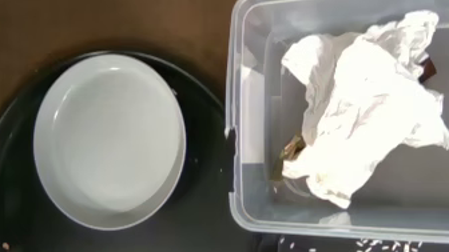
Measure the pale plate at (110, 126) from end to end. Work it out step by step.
Actual size ≈ 18.9 cm
Endpoints: (109, 55), (109, 230)
Size in the image = 230 - 55 = 175 px
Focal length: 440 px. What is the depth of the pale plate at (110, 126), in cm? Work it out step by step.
Distance from the camera = focal length × actual size / size in the image = 440 × 18.9 / 175 = 47.5 cm
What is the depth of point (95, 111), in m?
0.488
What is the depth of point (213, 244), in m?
0.445
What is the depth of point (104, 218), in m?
0.473
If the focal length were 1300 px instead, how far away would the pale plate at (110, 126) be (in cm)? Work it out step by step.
Distance from the camera = focal length × actual size / size in the image = 1300 × 18.9 / 175 = 140.4 cm
